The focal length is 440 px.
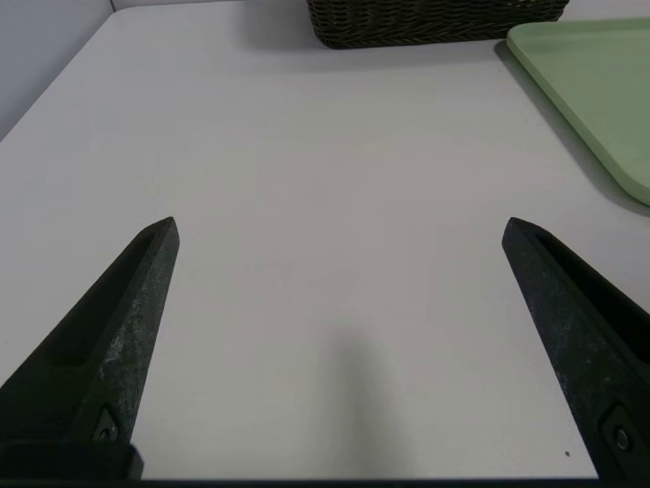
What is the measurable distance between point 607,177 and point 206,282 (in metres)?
0.253

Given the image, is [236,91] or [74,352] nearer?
[74,352]

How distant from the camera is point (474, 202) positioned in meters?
0.268

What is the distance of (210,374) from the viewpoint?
0.642 feet

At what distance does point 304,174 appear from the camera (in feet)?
0.960

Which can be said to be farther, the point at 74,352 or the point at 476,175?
the point at 476,175

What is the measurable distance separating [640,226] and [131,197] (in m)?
0.306

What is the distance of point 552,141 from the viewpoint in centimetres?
30.8

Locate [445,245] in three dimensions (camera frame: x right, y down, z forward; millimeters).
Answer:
(66, 0, 246)

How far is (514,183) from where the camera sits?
0.279 meters

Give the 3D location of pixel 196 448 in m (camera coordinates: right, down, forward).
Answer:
(-0.052, 0.082, 0.173)

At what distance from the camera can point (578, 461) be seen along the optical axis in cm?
16.9

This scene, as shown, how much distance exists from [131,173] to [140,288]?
23.9cm

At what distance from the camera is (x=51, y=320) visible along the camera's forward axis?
217 millimetres

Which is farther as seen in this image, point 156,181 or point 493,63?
point 493,63

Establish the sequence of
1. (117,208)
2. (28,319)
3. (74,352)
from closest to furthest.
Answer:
(74,352), (28,319), (117,208)

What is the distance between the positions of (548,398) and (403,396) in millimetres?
59

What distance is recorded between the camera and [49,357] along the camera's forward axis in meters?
0.072

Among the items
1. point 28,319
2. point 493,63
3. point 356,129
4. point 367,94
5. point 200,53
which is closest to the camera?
point 28,319

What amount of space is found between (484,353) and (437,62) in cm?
29.1

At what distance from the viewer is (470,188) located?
278mm

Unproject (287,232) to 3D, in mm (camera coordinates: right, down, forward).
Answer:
(-22, -7, 256)

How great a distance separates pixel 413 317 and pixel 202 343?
102 millimetres
